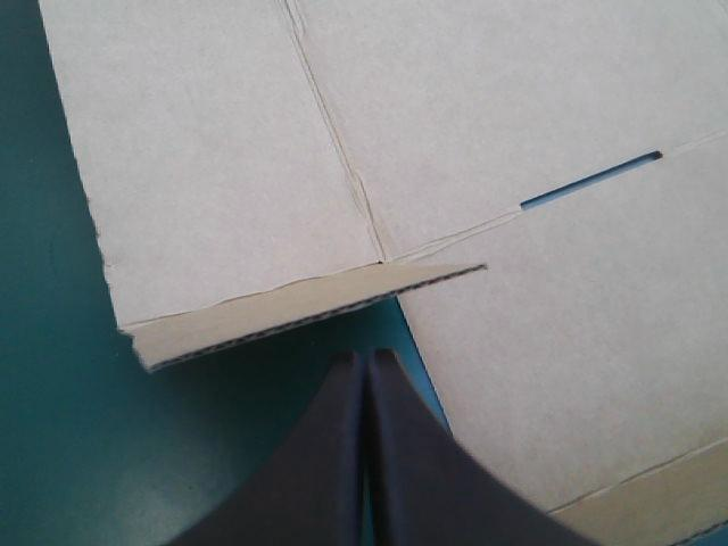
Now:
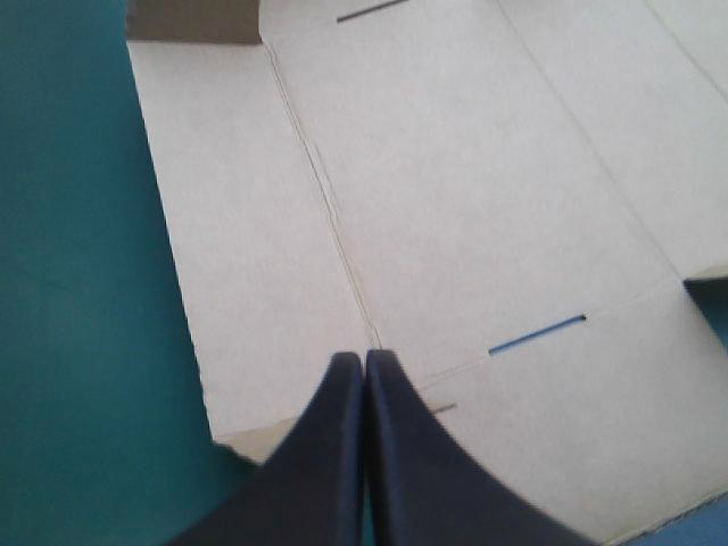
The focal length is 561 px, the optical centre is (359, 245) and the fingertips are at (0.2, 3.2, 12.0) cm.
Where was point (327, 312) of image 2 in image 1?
[292, 157]
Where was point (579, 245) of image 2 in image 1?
[653, 57]
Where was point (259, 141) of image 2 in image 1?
out of view
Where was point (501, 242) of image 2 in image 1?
[539, 58]
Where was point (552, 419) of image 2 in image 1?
[612, 291]
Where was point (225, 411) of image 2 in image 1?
[138, 288]
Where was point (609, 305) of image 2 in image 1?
[695, 136]
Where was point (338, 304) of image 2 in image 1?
[306, 148]
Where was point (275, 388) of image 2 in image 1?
[215, 257]
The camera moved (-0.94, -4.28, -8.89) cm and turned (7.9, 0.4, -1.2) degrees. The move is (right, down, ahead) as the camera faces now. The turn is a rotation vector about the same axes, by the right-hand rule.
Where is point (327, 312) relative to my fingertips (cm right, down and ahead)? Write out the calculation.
Same point in image 1: (292, 157)
Lens distortion: small
With the camera's turn undone = (292, 157) rotated by (-7.9, -0.4, 1.2) degrees = (290, 234)
Parallax in y = 234 − 312 = -78 px
Pixels from centre = 234 − 245 = -11 px
Depth = (focal length × move down − pixels from centre × move ahead) ÷ parallax = (561 × (-4.28) − (-11) × (-8.89)) ÷ (-78) = (-2401.08 − 97.79) ÷ (-78) = -2498.87 ÷ (-78) = 32.0 cm
Right of the camera = (x − centre x) × depth ÷ focal length = (327 − 359) × 32.0 ÷ 561 = -1.8 cm
Down from the camera = (y − centre y) × depth ÷ focal length = (312 − 245) × 32.0 ÷ 561 = 3.8 cm
Offset = (right, down, depth) − fingertips = (-1.8, 3.8, 32.0) − (0.2, 3.2, 12.0) = (-2.0, 0.6, 20.0) cm
Between the fingers? no
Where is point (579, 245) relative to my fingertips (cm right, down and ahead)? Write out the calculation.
Same point in image 1: (653, 57)
Lens distortion: small
With the camera's turn undone = (653, 57) rotated by (-7.9, -0.4, 1.2) degrees = (641, 146)
Parallax in y = 146 − 245 = -99 px
Pixels from centre = 146 − 245 = -99 px
Depth = (focal length × move down − pixels from centre × move ahead) ÷ parallax = (561 × (-4.28) − (-99) × (-8.89)) ÷ (-99) = (-2401.08 − 880.11) ÷ (-99) = -3281.19 ÷ (-99) = 33.1 cm
Right of the camera = (x − centre x) × depth ÷ focal length = (579 − 359) × 33.1 ÷ 561 = 13.0 cm
Down from the camera = (y − centre y) × depth ÷ focal length = (245 − 245) × 33.1 ÷ 561 = 0.0 cm
Offset = (right, down, depth) − fingertips = (13.0, 0.0, 33.1) − (0.2, 3.2, 12.0) = (12.8, -3.2, 21.1) cm
Between the fingers? no
